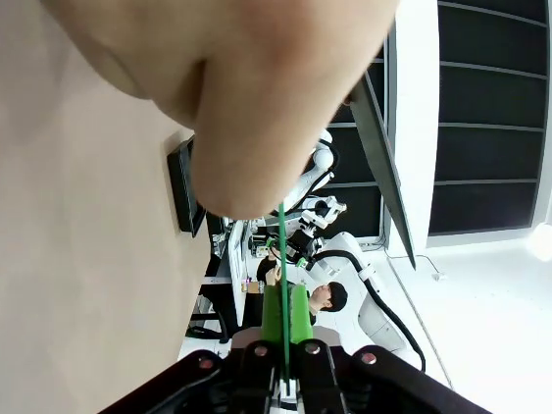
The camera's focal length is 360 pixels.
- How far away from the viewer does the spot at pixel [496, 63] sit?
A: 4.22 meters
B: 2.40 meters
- A
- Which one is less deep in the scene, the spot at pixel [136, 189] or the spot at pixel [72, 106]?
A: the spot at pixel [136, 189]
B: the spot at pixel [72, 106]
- B
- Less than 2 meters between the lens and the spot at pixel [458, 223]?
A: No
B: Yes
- A
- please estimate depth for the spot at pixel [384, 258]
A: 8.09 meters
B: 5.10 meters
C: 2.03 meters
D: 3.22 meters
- B
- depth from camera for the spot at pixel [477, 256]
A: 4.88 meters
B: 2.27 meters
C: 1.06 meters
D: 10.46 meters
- A
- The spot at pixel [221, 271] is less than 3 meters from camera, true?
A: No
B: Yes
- B
